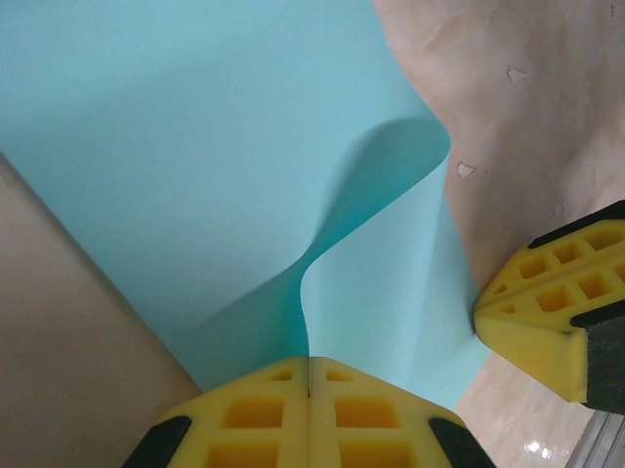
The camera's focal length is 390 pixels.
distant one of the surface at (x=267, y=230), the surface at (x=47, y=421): the surface at (x=267, y=230)
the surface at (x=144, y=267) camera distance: 7.8 cm
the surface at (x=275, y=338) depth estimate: 9.7 cm
